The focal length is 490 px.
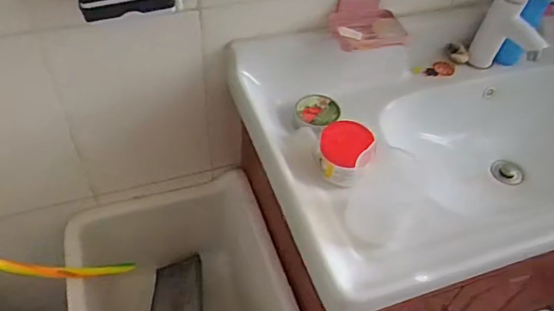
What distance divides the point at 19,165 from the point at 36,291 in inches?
19.93

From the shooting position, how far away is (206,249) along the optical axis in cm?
119.6

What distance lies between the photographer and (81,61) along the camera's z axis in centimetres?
78.8

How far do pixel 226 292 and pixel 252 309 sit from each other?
0.079 m

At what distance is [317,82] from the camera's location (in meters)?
0.870

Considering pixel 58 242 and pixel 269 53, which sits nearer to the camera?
pixel 269 53

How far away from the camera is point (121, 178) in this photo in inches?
40.23

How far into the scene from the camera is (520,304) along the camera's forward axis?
1.200m

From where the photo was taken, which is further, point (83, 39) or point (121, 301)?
point (121, 301)

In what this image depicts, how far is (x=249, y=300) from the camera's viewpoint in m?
1.152

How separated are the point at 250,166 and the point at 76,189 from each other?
356 millimetres

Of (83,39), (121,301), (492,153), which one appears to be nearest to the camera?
(83,39)

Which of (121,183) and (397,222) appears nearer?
(397,222)

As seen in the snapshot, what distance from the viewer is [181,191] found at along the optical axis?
1.109 m

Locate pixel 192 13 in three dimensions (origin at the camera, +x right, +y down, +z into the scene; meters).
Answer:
(-0.136, -0.229, 0.788)

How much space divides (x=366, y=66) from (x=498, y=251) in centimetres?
39.4

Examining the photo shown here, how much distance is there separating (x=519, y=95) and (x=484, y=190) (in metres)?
0.212

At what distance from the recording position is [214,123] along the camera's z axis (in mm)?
987

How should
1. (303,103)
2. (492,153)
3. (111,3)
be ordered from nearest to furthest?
(111,3), (303,103), (492,153)

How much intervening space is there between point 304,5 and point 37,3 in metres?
0.419

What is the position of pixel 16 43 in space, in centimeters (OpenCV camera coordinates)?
(-39.4, -17.0, 74.3)

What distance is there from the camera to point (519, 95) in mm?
972

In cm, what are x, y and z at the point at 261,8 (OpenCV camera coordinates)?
(-2.5, -24.9, 82.9)
